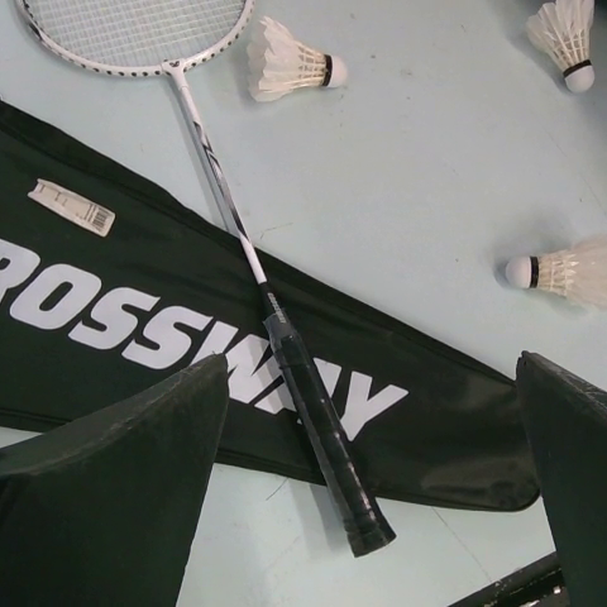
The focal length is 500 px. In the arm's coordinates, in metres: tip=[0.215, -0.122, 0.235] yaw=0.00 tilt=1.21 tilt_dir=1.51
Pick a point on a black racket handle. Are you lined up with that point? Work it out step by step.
Black racket handle: at (369, 531)
Where the gripper would land if lowered vertically: (337, 425)
Gap right in the image ≈ 0.022 m
Gap up in the image ≈ -0.067 m
Image right, in the arm's axes = (cos(yaw), sin(yaw)) = (cos(0.00), sin(0.00)) = (1.000, 0.000)
Image up, in the arm's axes = (-sin(yaw), cos(yaw)) = (0.000, 1.000)
Move = gap right × image right + gap up × image up = 0.022 × (1.000, 0.000) + (-0.067) × (0.000, 1.000) = (0.022, -0.067) m
Goal = tip + move = (0.215, -0.122) + (0.022, -0.067) = (0.237, -0.189) m
Length of the move = √(0.022² + (-0.067)²) = 0.071 m
Lined up (within 0.02 m)? 0.071 ≥ 0.02, so no
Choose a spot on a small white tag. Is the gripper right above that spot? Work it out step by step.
Small white tag: at (68, 205)
Where the gripper would land if lowered vertically: (337, 425)
Gap right in the image ≈ -0.204 m
Gap up in the image ≈ 0.161 m
Image right, in the arm's axes = (cos(yaw), sin(yaw)) = (cos(0.00), sin(0.00)) = (1.000, 0.000)
Image up, in the arm's axes = (-sin(yaw), cos(yaw)) = (0.000, 1.000)
Move = gap right × image right + gap up × image up = -0.204 × (1.000, 0.000) + 0.161 × (0.000, 1.000) = (-0.204, 0.161) m
Goal = tip + move = (0.215, -0.122) + (-0.204, 0.161) = (0.011, 0.039) m
Length of the move = √((-0.204)² + 0.161²) = 0.260 m
Lined up (within 0.02 m)? 0.260 ≥ 0.02, so no
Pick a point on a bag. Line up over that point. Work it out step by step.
Bag: at (105, 287)
Where the gripper would land if lowered vertically: (337, 425)
Gap right in the image ≈ -0.173 m
Gap up in the image ≈ 0.101 m
Image right, in the arm's axes = (cos(yaw), sin(yaw)) = (cos(0.00), sin(0.00)) = (1.000, 0.000)
Image up, in the arm's axes = (-sin(yaw), cos(yaw)) = (0.000, 1.000)
Move = gap right × image right + gap up × image up = -0.173 × (1.000, 0.000) + 0.101 × (0.000, 1.000) = (-0.173, 0.101) m
Goal = tip + move = (0.215, -0.122) + (-0.173, 0.101) = (0.042, -0.021) m
Length of the move = √((-0.173)² + 0.101²) = 0.200 m
Lined up already (within 0.02 m)? 0.200 ≥ 0.02, so no
